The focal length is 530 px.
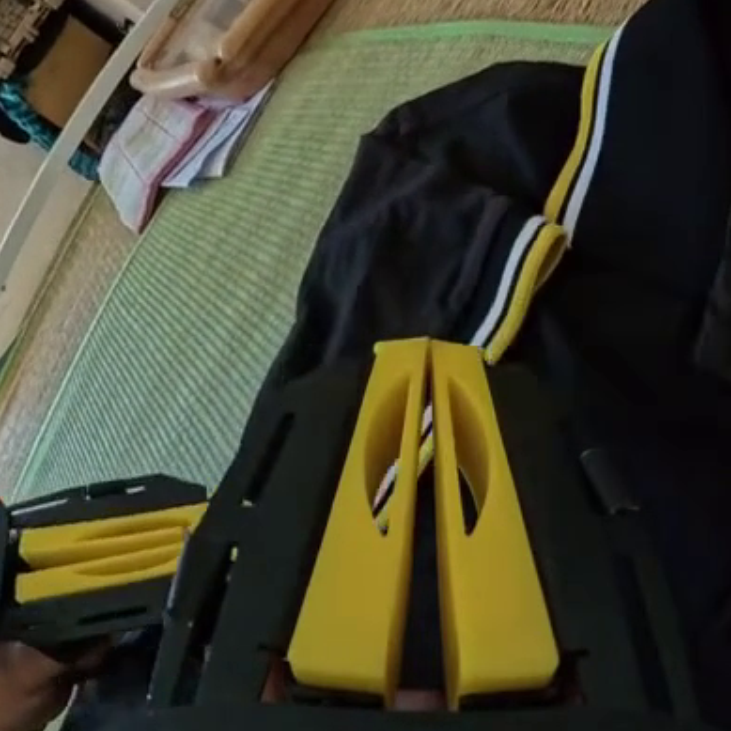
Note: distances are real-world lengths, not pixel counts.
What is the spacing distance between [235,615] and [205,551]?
0.012m

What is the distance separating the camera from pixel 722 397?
0.456ft

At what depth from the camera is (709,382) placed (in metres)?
0.143

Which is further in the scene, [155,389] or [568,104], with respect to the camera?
[155,389]

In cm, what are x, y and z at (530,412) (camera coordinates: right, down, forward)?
(3.0, 0.9, 9.4)

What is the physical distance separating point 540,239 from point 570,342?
4.3 cm

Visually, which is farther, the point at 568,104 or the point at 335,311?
the point at 335,311

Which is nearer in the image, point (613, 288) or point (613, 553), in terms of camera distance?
point (613, 553)

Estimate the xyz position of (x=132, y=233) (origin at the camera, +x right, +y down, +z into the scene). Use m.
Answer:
(-0.269, -0.149, 0.565)

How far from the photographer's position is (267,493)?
0.267 ft

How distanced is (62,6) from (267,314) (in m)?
2.145

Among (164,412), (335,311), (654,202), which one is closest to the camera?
(654,202)

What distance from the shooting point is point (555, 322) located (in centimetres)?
18.8

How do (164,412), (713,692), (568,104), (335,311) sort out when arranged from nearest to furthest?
1. (713,692)
2. (568,104)
3. (335,311)
4. (164,412)

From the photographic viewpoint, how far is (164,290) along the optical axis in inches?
17.83

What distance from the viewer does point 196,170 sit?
47.6 centimetres

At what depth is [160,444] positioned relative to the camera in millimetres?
374

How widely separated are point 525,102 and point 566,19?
8.9 centimetres

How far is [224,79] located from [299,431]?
0.461 meters

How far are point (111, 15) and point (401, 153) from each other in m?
2.161

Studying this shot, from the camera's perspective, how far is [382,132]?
0.297m

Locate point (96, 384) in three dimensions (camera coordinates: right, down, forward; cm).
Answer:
(-26.9, 1.9, 49.1)

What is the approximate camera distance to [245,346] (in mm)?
340
